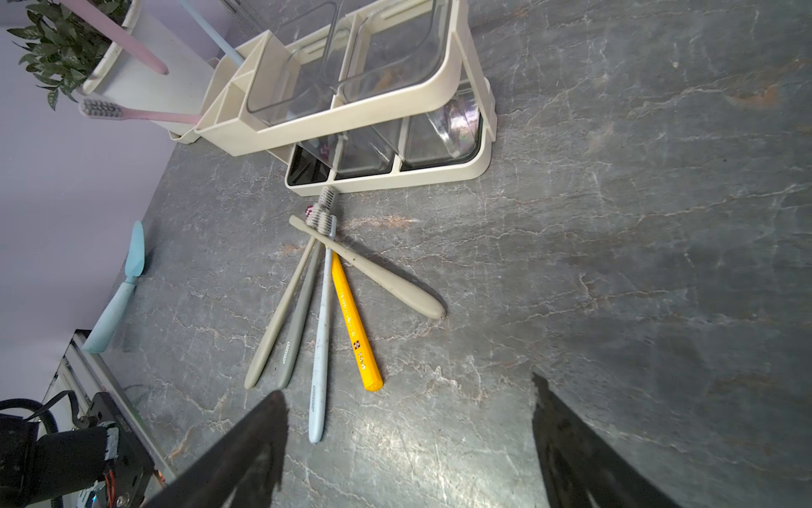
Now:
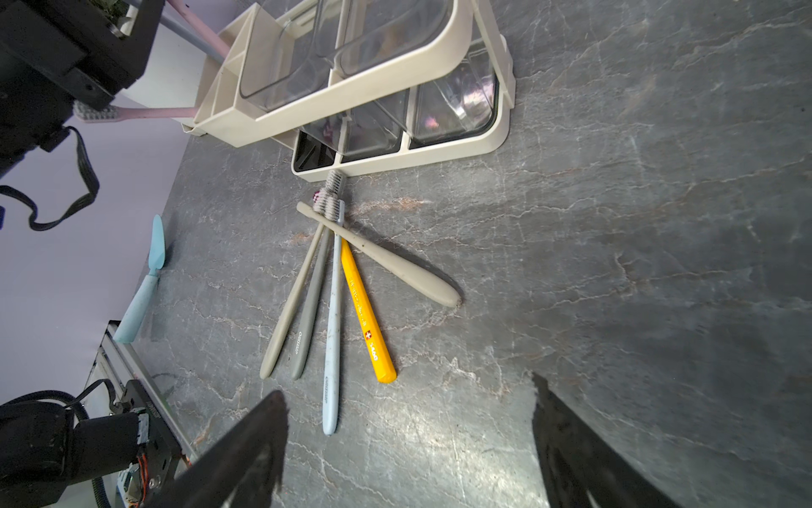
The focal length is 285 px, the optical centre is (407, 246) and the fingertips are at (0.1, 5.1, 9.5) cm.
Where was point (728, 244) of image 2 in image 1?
[669, 268]
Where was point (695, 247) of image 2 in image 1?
[644, 269]
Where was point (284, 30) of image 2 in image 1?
[292, 56]
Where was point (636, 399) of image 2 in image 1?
[596, 402]
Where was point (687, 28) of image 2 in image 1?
[637, 85]
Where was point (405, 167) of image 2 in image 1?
[395, 187]
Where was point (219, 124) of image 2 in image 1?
[221, 133]
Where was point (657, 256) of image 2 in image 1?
[614, 277]
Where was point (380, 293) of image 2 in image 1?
[368, 305]
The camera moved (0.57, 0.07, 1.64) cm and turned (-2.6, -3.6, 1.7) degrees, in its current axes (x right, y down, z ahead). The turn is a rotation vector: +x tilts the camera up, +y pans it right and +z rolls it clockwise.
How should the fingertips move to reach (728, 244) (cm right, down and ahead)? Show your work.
Match in image 1: (669, 268)
Lens distortion: small
With the camera's turn undone = (669, 268) rotated by (2.6, 3.6, -1.7) degrees = (704, 247)
Parallax in x = 704 - 728 = -24 px
Pixels from centre = 704 - 407 = 297 px
Depth = (focal length * move right - pixels from centre * move ahead) / parallax = (285 * 0.57 - 297 * 1.64) / (-24) = (162.45 - 487.08) / (-24) = -324.63 / (-24) = 13.5 cm
Right of the camera = (x - centre x) * depth / focal length = (728 - 407) * 13.5 / 285 = 15.2 cm
Down from the camera = (y - centre y) * depth / focal length = (244 - 246) * 13.5 / 285 = -0.1 cm
Offset = (right, down, depth) - fingertips = (15.2, -0.1, 13.5) - (0.1, 5.1, 9.5) = (15.1, -5.2, 4.0) cm
Would closing now pinch that exact spot? no
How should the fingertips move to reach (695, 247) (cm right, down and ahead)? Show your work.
Match in image 1: (644, 269)
Lens distortion: small
With the camera's turn undone = (644, 269) rotated by (2.6, 3.6, -1.7) degrees = (676, 249)
Parallax in x = 676 - 695 = -19 px
Pixels from centre = 676 - 407 = 269 px
Depth = (focal length * move right - pixels from centre * move ahead) / parallax = (285 * 0.57 - 269 * 1.64) / (-19) = (162.45 - 441.16) / (-19) = -278.71 / (-19) = 14.7 cm
Right of the camera = (x - centre x) * depth / focal length = (695 - 407) * 14.7 / 285 = 14.9 cm
Down from the camera = (y - centre y) * depth / focal length = (247 - 246) * 14.7 / 285 = 0.1 cm
Offset = (right, down, depth) - fingertips = (14.9, 0.1, 14.7) - (0.1, 5.1, 9.5) = (14.8, -5.0, 5.2) cm
Would closing now pinch that exact spot? no
